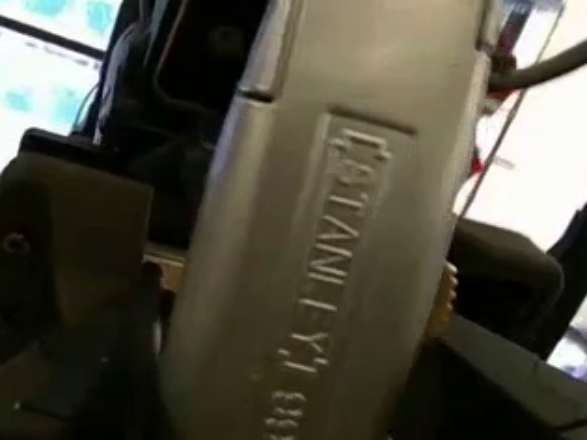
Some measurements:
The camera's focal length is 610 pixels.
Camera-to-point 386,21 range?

Roughly 2.9 inches.

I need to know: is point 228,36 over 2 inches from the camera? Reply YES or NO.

YES.

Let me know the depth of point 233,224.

Roughly 2.9 inches.

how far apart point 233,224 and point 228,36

Roughly 3.1 inches.

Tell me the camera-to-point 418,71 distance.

Roughly 2.9 inches.

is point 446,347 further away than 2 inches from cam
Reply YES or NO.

YES.

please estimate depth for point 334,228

Roughly 2.9 inches.

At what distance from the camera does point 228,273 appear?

Roughly 2.9 inches.

